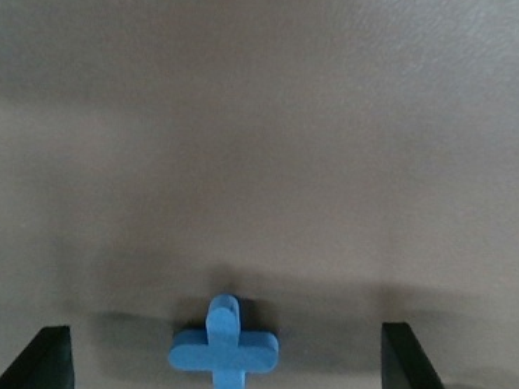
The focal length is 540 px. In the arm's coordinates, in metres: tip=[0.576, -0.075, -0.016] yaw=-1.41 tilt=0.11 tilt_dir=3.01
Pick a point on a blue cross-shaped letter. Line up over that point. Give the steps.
Blue cross-shaped letter: pixel (223, 350)
Spot straight below the gripper: (226, 336)
Offset right in the picture ≈ 0.001 m
Offset up in the picture ≈ 0.007 m, ignoring height (the point only appears below the landing spot because of the viewpoint)
Picture right, in the arm's axes = (cos(yaw), sin(yaw)) = (cos(-1.41), sin(-1.41)) = (0.160, -0.987)
Picture up, in the arm's axes = (-sin(yaw), cos(yaw)) = (0.987, 0.160)
Move = offset right * picture right + offset up * picture up = 0.001 * (0.160, -0.987) + 0.007 * (0.987, 0.160) = (0.007, 0.000) m
Target = tip + move = (0.576, -0.075) + (0.007, 0.000) = (0.583, -0.075) m
Length of the move = sqrt(0.007^2 + 0.000^2) = 0.007 m
Lined up already (within 0.02 m)? 0.007 < 0.02, so yes
